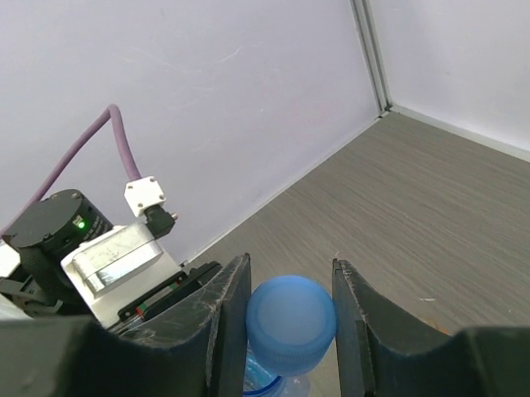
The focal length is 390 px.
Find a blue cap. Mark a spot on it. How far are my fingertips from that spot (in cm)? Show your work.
Where the fingertips would meet: at (293, 266), depth ≈ 14.9 cm
Blue cap: at (292, 318), depth ≈ 12.6 cm
Ahead = object depth − fingertip depth = 12.6 − 14.9 = -2.3 cm
Right of the fingertips ≈ 0.0 cm
Down from the fingertips ≈ 1.4 cm
Total distance = √(ahead² + right² + down²) = √((-2.3)² + 0.0² + 1.4²) = 2.7 cm
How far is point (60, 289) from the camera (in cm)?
29.2
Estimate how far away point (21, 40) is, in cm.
57.8
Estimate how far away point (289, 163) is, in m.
0.946
